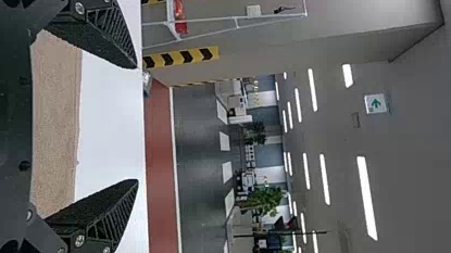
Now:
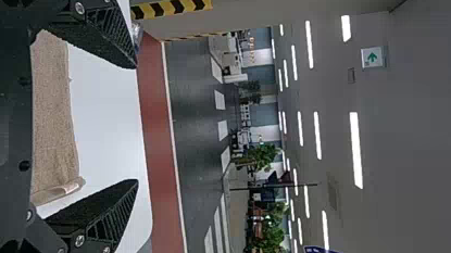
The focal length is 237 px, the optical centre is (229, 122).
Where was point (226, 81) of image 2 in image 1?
[231, 123]
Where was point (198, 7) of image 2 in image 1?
[206, 57]
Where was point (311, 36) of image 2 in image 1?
[314, 81]
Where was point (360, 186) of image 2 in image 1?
[374, 237]
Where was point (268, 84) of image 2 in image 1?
[273, 124]
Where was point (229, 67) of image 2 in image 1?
[234, 109]
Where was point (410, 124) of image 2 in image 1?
[421, 172]
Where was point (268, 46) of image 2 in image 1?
[272, 88]
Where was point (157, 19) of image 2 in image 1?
[166, 67]
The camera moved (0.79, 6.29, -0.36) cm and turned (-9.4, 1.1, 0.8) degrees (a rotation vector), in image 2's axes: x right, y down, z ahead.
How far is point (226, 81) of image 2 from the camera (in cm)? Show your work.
Match in image 1: (231, 123)
Lens distortion: small
Without the rotation = (231, 123) rotated by (9.4, -1.1, -0.8) degrees = (226, 84)
Parallax in y = 84 - 81 = 3 px, too small to triangulate
Depth by eye ≈ 902.5 cm
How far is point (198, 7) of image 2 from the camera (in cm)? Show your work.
Match in image 1: (206, 57)
Lens distortion: small
Without the rotation = (206, 57) rotated by (9.4, -1.1, -0.8) degrees = (199, 13)
Parallax in y = 13 - 7 = 6 px, too small to triangulate
Depth by eye ≈ 208.9 cm
